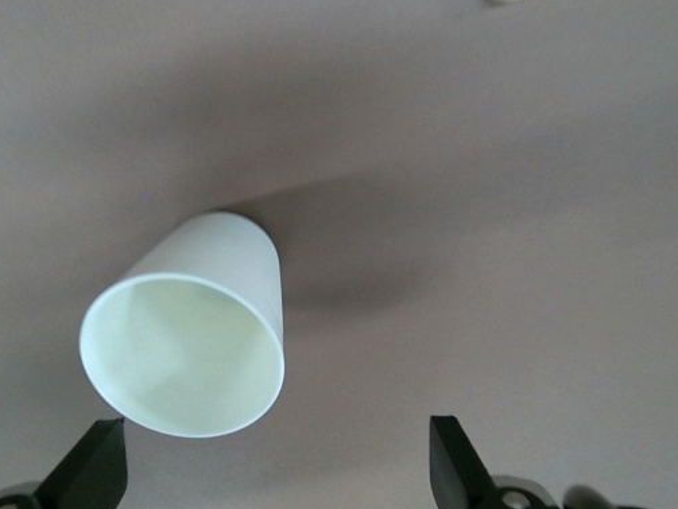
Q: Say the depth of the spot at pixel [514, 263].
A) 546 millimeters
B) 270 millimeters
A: B) 270 millimeters
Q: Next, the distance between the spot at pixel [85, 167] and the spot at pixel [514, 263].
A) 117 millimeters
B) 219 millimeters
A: B) 219 millimeters
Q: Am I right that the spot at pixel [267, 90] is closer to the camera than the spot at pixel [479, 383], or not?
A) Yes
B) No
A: A) Yes
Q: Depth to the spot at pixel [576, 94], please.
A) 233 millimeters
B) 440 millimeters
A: A) 233 millimeters
